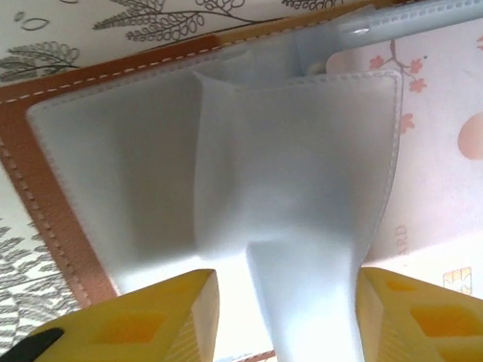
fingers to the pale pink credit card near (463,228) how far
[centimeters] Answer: 5.2 cm
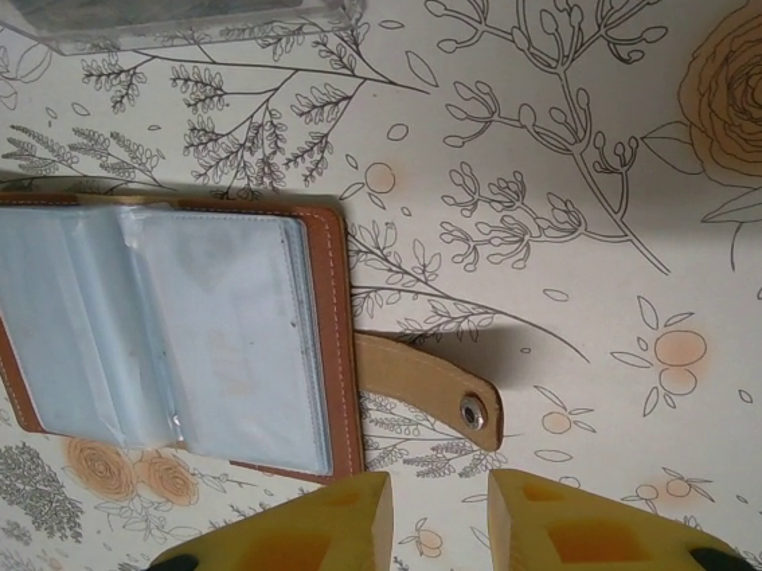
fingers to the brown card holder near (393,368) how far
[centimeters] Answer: 7.6 cm
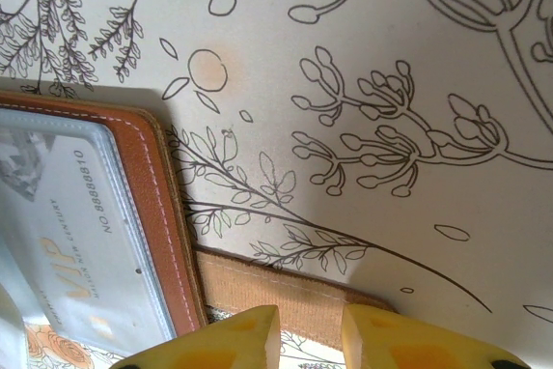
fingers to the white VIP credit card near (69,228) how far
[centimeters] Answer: 7.6 cm
